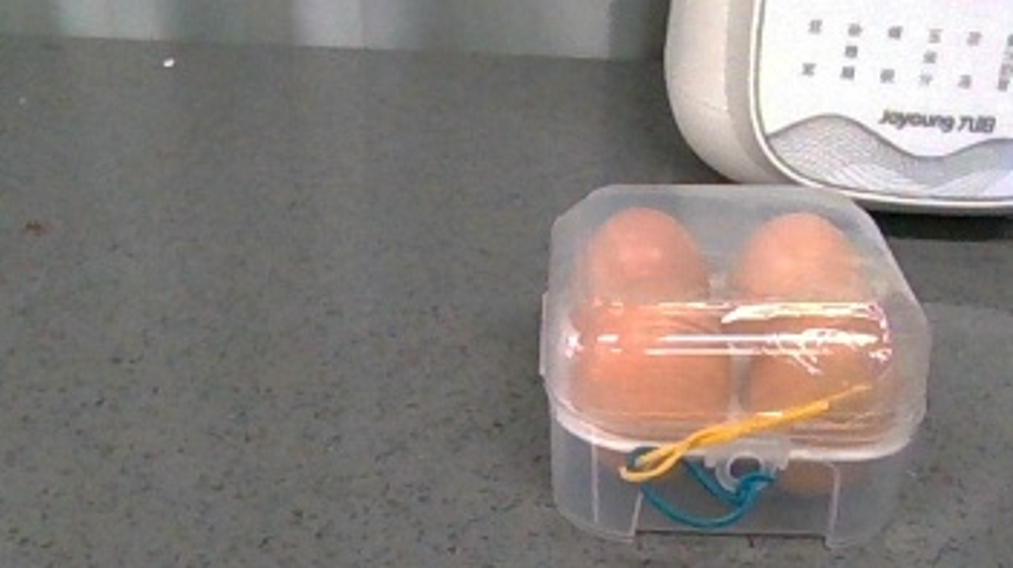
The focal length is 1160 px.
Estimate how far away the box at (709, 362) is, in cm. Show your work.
Actual size ≈ 9.8 cm
Edges: (540, 358), (924, 369)
Size in the image = √((924 − 540)² + (369 − 358)²) = 384 px
Distance = focal length × actual size ÷ size in the image = 1160 × 9.8 ÷ 384 = 29.6 cm
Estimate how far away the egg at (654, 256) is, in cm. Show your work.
Actual size ≈ 3.4 cm
Edges: (584, 256), (702, 256)
Size in the image = 702 − 584 = 118 px
Distance = focal length × actual size ÷ size in the image = 1160 × 3.4 ÷ 118 = 33.4 cm
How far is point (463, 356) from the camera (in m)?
0.39
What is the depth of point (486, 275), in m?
0.45
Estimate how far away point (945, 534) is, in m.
0.32
